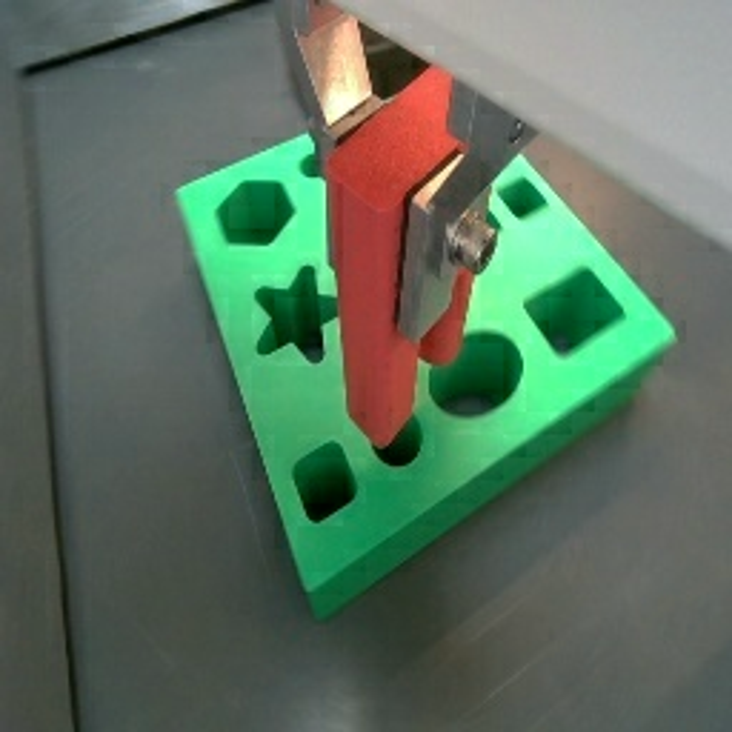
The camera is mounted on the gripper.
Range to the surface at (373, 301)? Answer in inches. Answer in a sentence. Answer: Looking through the camera, the surface at (373, 301) is about 5.3 in away.
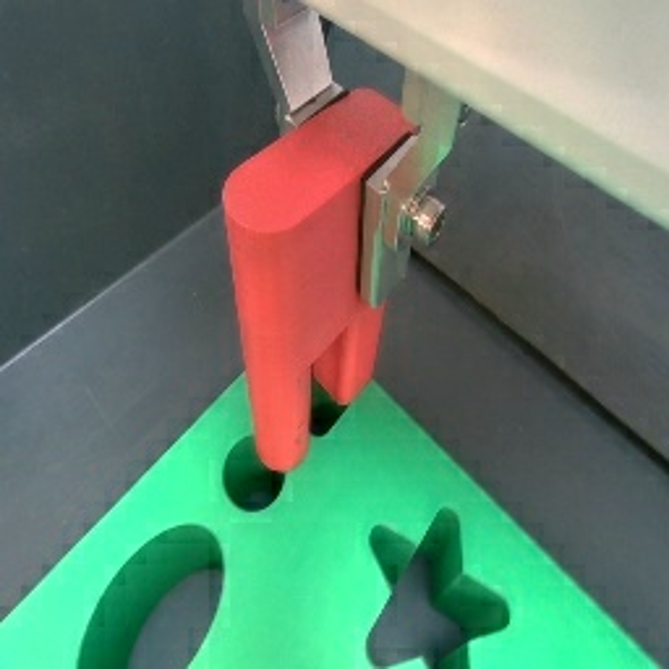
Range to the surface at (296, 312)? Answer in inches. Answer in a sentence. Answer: Looking through the camera, the surface at (296, 312) is about 4.6 in away.
